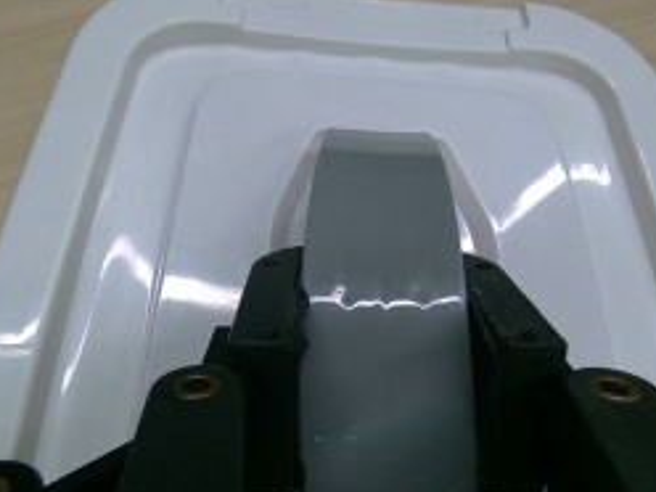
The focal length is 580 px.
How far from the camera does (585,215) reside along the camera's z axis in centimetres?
18.2

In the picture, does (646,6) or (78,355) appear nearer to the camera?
(78,355)

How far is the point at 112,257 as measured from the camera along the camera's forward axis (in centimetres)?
17.0

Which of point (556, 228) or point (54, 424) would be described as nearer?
point (54, 424)

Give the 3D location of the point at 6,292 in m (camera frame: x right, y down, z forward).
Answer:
(-0.088, 0.013, 0.155)

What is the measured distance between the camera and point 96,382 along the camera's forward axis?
15.3 centimetres

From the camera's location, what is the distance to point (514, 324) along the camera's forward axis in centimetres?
8.1

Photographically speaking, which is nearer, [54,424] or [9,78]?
[54,424]

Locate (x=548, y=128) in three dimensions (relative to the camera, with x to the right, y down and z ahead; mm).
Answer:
(75, -40, 197)

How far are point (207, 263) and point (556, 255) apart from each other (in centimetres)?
10.6

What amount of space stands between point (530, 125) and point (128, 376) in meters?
0.151

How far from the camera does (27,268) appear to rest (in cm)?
15.9

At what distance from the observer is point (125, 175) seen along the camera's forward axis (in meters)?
0.183

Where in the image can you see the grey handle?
(382, 281)

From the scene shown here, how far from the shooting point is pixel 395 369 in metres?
0.085

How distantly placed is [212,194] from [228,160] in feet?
0.044

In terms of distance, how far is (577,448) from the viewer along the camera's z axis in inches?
2.54

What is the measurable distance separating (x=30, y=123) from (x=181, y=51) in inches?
2.41
